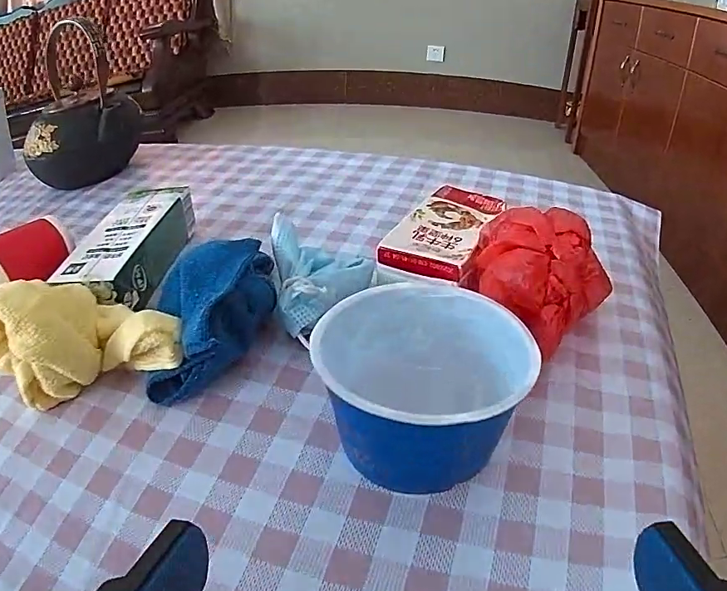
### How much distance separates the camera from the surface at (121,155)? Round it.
51 centimeters

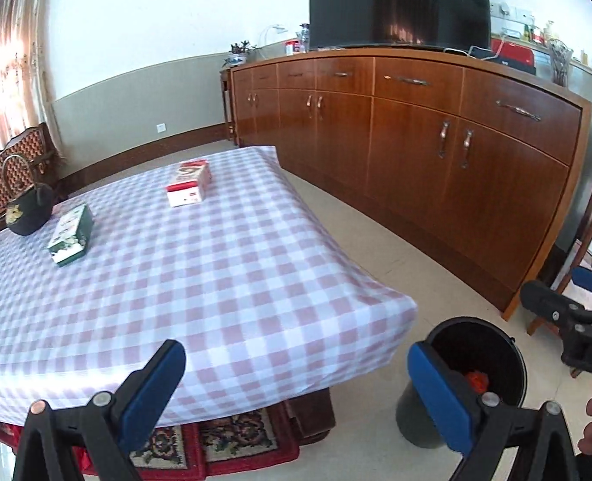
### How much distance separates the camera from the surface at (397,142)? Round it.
92 centimeters

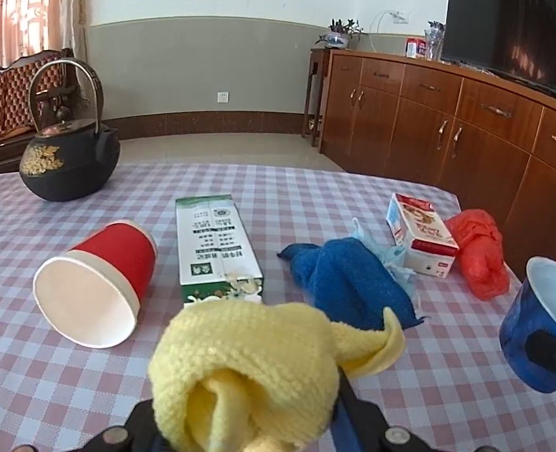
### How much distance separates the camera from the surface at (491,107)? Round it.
93 centimeters

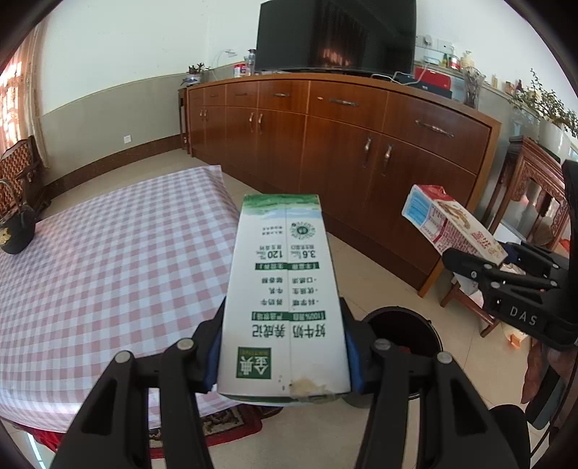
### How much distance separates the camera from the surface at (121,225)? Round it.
33 centimeters

